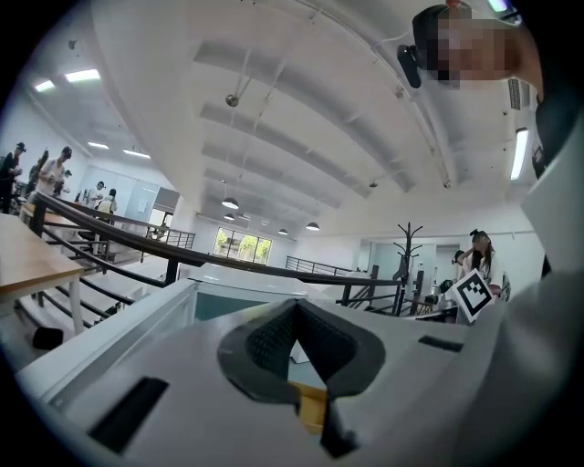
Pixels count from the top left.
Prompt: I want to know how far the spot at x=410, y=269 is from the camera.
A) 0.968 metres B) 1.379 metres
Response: B)

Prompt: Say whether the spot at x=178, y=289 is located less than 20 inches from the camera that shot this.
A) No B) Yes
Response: B)

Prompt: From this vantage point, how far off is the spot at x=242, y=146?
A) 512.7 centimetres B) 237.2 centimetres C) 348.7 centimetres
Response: C)

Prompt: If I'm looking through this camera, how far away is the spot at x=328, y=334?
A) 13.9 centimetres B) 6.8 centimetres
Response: B)

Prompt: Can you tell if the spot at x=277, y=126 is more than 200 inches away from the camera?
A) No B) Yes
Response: A)

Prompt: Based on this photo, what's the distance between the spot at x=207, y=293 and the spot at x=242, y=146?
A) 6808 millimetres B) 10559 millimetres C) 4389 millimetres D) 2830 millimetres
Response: C)

